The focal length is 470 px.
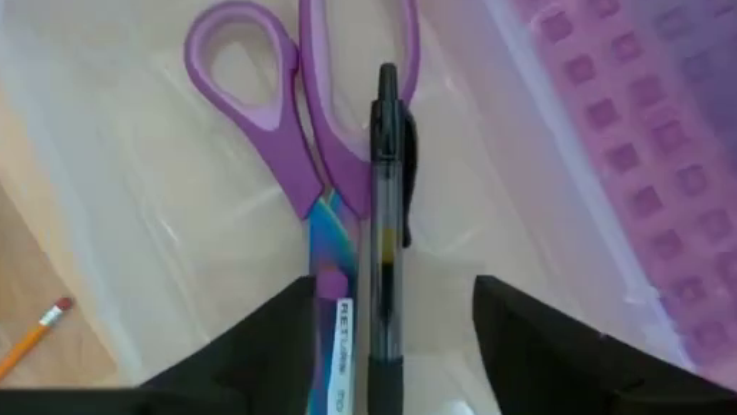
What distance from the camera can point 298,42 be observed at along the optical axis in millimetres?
146

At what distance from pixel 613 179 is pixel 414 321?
84 millimetres

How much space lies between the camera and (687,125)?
164 millimetres

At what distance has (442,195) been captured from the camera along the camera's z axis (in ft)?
0.48

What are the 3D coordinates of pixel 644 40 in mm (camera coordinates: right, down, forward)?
(96, -58, 165)

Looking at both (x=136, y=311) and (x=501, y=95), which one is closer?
(x=501, y=95)

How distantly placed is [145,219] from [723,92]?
207 mm

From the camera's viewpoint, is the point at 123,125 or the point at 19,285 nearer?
the point at 123,125

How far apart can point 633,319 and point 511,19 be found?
108 millimetres

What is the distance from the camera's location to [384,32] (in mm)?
148

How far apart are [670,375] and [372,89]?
111 mm

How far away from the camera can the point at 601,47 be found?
164mm

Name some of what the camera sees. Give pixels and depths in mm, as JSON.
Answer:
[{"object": "purple-handled scissors", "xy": [319, 98], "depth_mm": 142}, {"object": "black pen", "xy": [387, 198], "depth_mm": 137}]

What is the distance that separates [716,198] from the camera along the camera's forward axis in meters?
0.16

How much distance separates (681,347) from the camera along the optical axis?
0.16 meters

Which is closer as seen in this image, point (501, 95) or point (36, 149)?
point (501, 95)

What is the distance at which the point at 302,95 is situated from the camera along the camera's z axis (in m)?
0.14

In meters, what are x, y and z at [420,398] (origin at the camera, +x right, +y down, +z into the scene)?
(0.016, 0.061, 0.147)
